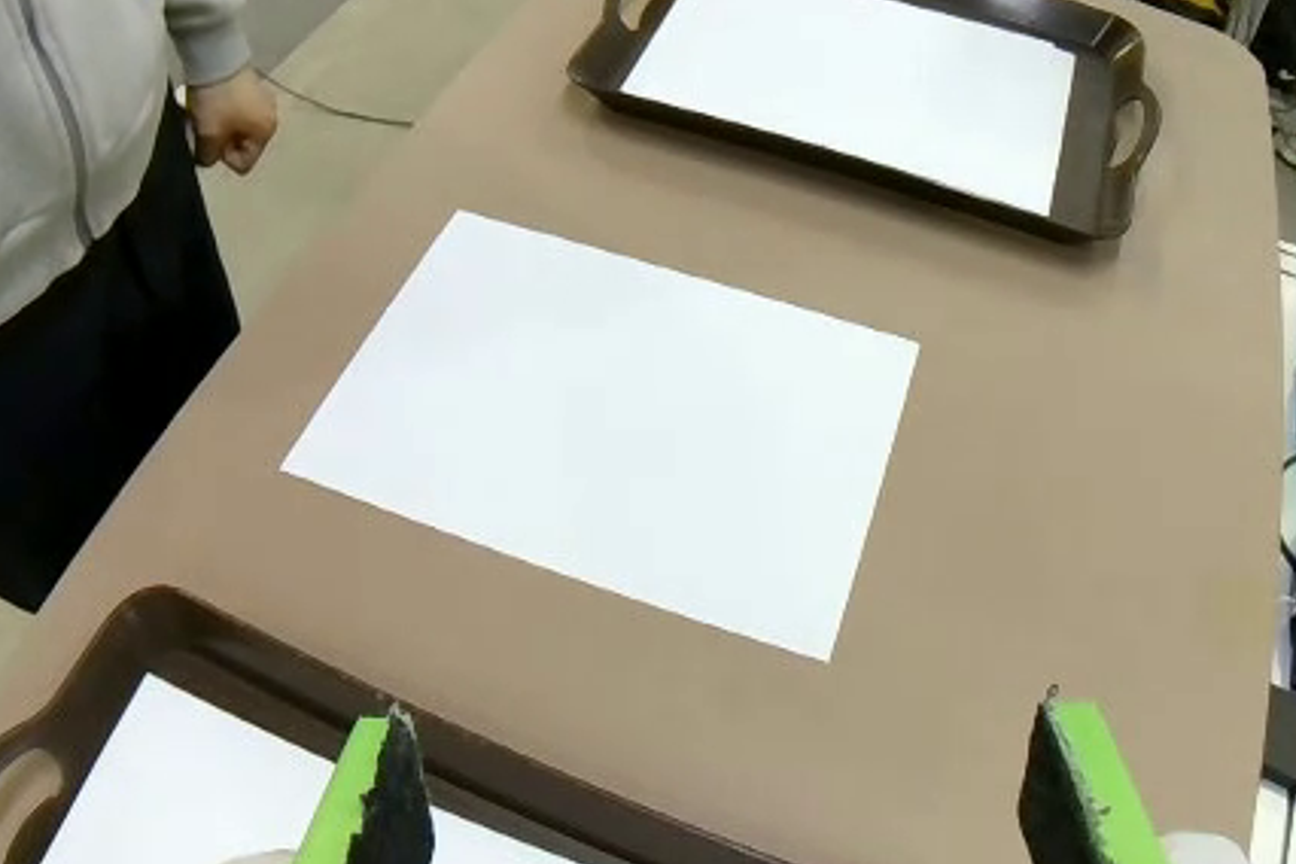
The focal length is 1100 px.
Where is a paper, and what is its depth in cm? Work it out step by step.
Position in the image: (652, 433)
Opposite edges: (369, 339), (875, 504)
Apparent size = sqrt((875 - 369)^2 + (504 - 339)^2) = 532 px
Physical size: about 29.4 cm
Distance from the camera = focal length * physical size / apparent size = 1100 * 29.4 / 532 = 60.8 cm
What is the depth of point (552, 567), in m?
0.526
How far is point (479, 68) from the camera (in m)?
0.762
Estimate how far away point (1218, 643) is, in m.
0.520
